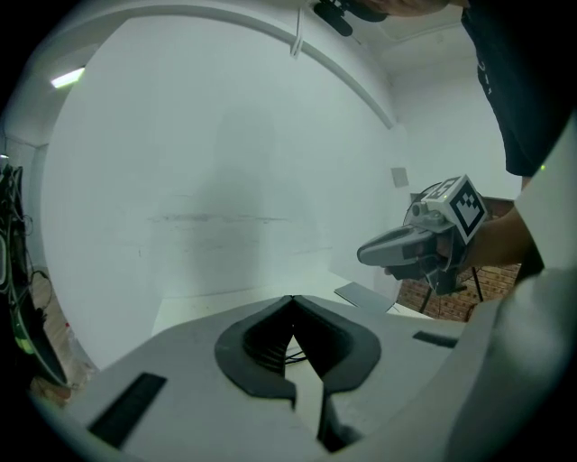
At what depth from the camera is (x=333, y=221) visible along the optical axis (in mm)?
736

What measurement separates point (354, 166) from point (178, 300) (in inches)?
45.08

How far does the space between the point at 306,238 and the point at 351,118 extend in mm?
883

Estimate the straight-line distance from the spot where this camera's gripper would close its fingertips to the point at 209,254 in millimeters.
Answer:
434

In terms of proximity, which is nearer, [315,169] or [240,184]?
[240,184]

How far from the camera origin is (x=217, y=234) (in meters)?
0.44

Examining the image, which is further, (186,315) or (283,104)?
(283,104)

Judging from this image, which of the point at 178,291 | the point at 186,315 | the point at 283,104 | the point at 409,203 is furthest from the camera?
the point at 409,203

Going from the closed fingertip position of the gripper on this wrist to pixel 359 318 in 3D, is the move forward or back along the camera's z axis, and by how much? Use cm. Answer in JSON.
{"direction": "back", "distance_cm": 4.6}

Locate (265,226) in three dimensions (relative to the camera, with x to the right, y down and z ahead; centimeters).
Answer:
(-9.6, -1.3, 53.2)

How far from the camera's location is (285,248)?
595mm

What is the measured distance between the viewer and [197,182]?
382 millimetres

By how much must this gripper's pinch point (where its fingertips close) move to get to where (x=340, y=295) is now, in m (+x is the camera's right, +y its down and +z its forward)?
(0.206, 0.227, 0.414)

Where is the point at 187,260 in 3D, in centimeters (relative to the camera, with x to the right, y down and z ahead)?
(-34.6, 10.5, 39.4)

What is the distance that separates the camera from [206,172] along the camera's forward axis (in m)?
0.39

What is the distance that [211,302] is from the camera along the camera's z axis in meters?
0.41

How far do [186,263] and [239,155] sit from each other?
0.42 m

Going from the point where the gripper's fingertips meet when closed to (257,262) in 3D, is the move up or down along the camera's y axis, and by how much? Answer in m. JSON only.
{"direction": "down", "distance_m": 0.079}

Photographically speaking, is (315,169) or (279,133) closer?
(279,133)

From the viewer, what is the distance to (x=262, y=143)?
1.557 ft

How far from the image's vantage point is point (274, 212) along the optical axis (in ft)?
1.79

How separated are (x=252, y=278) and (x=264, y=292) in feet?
0.25

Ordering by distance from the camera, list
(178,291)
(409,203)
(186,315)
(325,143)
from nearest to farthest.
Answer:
(186,315) → (178,291) → (325,143) → (409,203)

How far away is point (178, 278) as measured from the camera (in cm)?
37.8

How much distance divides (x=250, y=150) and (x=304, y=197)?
30.3cm

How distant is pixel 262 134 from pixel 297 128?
182mm

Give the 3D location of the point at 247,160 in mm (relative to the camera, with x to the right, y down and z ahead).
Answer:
(-156, -255, 457)
